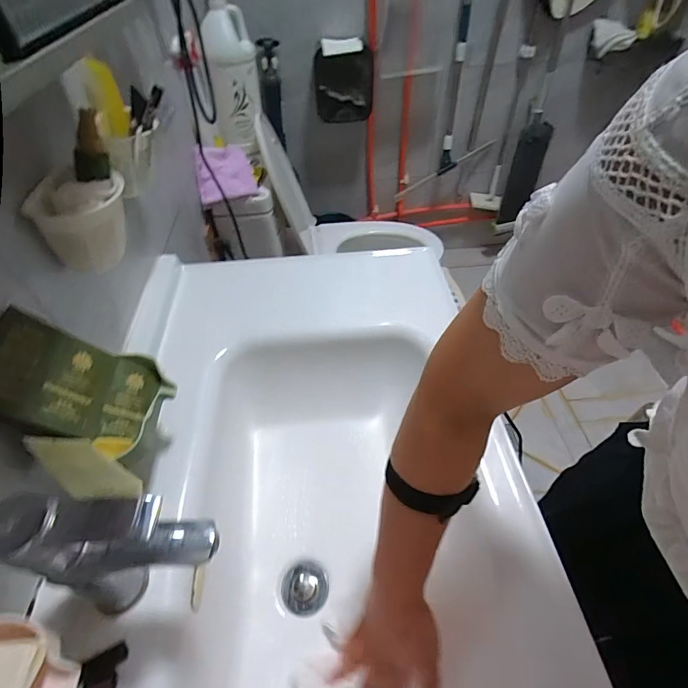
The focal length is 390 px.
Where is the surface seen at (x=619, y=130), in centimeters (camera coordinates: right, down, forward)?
(11.9, -9.2, 16.9)

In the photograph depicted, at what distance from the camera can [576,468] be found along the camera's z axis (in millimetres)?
506

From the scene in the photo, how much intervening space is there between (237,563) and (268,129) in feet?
3.633

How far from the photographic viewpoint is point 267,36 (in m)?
1.264

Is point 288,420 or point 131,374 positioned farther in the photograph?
point 288,420

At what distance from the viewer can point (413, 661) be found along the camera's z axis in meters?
0.378

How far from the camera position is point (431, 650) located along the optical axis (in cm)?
37.7

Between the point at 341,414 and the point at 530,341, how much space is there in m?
0.440

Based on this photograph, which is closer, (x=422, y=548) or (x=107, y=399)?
(x=422, y=548)

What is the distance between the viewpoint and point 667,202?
150mm

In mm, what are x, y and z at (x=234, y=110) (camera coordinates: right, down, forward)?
(-288, -616, 1032)

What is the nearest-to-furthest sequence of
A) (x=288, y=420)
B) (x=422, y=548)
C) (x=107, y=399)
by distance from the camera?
(x=422, y=548)
(x=107, y=399)
(x=288, y=420)

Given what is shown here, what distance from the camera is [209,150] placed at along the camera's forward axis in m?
0.978

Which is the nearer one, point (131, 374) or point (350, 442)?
point (131, 374)

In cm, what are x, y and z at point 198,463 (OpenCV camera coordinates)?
(-21.1, 17.3, 56.8)

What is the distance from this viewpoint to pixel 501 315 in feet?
0.788

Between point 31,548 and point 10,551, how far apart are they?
0.44 inches

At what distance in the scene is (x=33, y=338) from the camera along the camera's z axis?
361 mm

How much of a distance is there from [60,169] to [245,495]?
46.3 cm

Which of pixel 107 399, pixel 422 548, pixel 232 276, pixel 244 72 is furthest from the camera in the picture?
pixel 244 72

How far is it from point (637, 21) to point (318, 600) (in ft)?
6.337

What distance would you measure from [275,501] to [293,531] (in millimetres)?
50

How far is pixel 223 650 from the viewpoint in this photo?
0.447 metres
